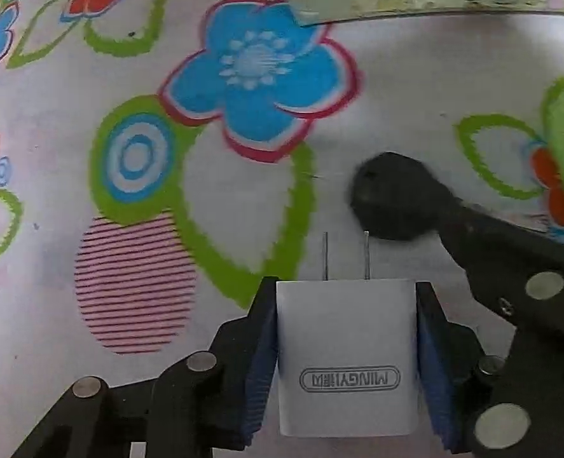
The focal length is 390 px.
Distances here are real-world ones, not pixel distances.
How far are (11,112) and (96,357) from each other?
6.02 inches

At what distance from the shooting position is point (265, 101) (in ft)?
0.505

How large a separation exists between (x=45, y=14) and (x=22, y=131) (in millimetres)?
101

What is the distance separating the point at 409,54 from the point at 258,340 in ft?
0.428

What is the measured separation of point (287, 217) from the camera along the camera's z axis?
5.52 inches

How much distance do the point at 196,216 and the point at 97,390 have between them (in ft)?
0.276

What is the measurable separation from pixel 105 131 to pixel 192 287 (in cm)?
8.6

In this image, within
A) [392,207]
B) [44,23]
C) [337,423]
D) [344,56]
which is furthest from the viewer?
[44,23]

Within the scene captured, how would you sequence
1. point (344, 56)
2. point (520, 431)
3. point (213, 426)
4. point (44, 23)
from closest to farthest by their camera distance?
point (520, 431) < point (213, 426) < point (344, 56) < point (44, 23)

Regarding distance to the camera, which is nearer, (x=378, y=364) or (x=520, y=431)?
(x=520, y=431)

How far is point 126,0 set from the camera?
19.1 cm

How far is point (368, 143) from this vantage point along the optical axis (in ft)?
0.464

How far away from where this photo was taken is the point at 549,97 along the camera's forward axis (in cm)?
13.2

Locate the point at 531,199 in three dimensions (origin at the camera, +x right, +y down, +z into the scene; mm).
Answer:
(93, -9, 124)

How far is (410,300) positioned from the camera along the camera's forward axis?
10.0 cm

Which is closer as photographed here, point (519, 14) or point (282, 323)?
point (282, 323)

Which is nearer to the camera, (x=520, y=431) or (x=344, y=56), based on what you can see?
(x=520, y=431)

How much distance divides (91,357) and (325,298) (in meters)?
0.103

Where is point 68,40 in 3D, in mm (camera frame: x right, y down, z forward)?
(-135, -108, 192)

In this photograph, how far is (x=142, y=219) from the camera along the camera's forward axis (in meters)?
0.151

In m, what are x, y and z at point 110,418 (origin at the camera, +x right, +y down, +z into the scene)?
(-0.038, 0.041, 0.071)

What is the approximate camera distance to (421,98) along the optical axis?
0.467 feet

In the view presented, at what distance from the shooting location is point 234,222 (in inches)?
5.64
